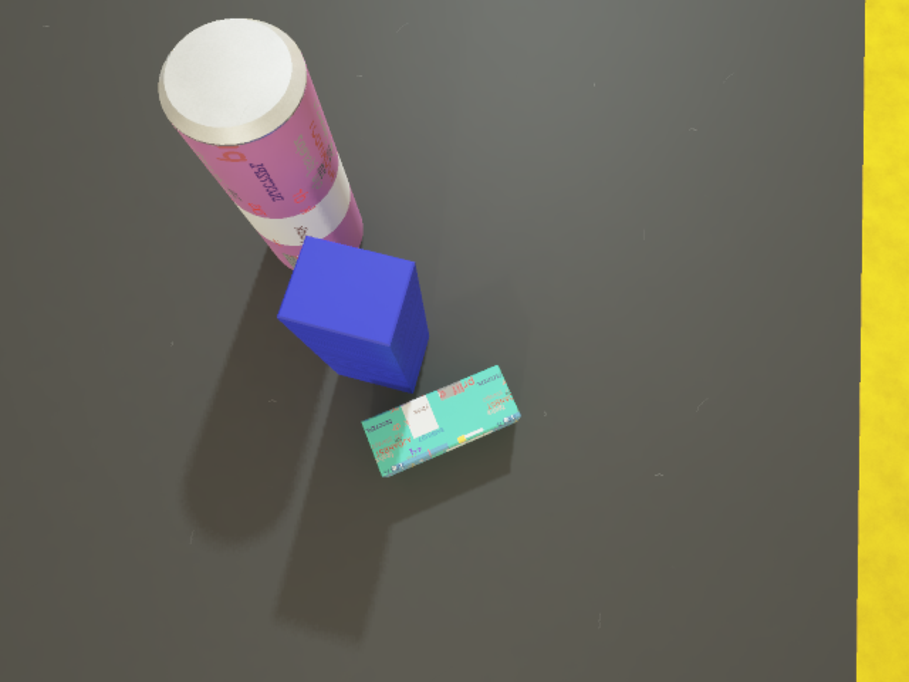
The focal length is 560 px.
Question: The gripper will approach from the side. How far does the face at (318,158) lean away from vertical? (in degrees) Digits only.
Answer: 0

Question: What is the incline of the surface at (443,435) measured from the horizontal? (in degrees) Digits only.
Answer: 0

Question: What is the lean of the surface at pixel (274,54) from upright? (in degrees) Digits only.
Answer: 90

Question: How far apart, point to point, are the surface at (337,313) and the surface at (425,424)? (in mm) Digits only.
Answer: 93

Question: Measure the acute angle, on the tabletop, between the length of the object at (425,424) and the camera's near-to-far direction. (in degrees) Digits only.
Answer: 68

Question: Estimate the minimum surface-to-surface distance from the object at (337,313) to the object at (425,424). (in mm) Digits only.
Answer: 7

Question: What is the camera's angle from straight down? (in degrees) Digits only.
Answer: 14

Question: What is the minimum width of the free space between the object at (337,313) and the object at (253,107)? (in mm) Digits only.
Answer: 29

